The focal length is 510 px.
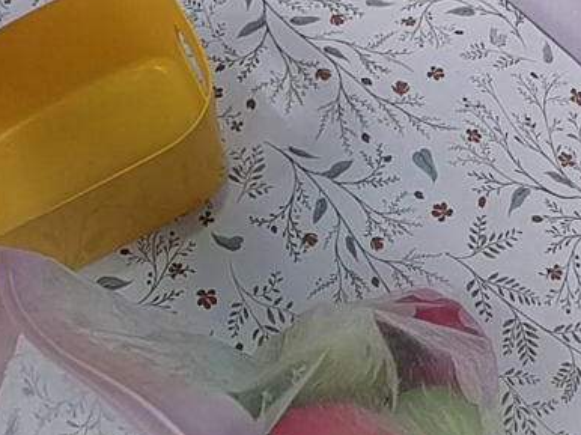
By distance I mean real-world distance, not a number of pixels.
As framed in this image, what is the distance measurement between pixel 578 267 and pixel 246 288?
0.27 meters

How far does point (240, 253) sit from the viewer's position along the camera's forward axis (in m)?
0.41

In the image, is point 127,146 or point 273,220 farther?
point 127,146

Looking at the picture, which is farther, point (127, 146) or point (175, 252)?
point (127, 146)

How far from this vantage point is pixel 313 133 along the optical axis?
0.45 meters

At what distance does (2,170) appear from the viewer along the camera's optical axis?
1.504 ft

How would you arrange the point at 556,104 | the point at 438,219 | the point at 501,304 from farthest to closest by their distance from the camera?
the point at 556,104, the point at 438,219, the point at 501,304

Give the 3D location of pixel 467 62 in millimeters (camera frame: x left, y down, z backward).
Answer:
(-174, -147, -464)

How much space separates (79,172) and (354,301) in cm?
27.5

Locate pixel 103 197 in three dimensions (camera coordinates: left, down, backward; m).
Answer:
(0.124, -0.012, -0.324)

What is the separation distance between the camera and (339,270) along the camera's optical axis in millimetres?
397

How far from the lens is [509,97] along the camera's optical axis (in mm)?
445

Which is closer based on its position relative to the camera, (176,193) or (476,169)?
(176,193)

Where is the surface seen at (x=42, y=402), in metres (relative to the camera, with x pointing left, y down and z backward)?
(0.198, 0.155, -0.368)

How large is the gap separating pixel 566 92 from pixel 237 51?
33.2 cm

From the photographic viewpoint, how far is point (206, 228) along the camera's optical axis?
0.42 m

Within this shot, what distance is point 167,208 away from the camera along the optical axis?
0.39 m

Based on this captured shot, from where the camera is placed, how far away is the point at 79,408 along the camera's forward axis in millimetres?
364

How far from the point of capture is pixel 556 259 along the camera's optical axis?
0.38 metres

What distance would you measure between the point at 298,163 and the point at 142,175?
153 millimetres

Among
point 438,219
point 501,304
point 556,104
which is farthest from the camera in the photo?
point 556,104

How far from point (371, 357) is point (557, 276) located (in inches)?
8.15

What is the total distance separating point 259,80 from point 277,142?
7.3 cm
